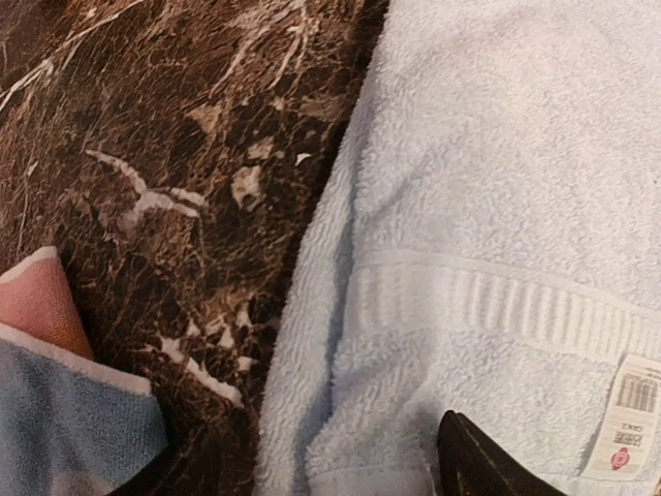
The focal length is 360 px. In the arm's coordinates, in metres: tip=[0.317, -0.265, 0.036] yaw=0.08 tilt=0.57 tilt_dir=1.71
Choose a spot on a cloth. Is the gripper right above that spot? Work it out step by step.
Cloth: pixel (478, 274)
Spot straight below the gripper: (330, 431)
Offset right in the image ≈ 0.046 m
Offset up in the image ≈ 0.047 m
Image right, in the arm's axes = (cos(yaw), sin(yaw)) = (cos(0.08), sin(0.08)) = (0.997, 0.080)
Image up, in the arm's axes = (-sin(yaw), cos(yaw)) = (-0.080, 0.997)
Move = offset right × image right + offset up × image up = 0.046 × (0.997, 0.080) + 0.047 × (-0.080, 0.997) = (0.042, 0.051) m
New position = tip + move = (0.317, -0.265) + (0.042, 0.051) = (0.359, -0.214) m
Distance to move = √(0.042² + 0.051²) = 0.066 m
Lined up (within 0.02 m)? 0.066 ≥ 0.02, so no
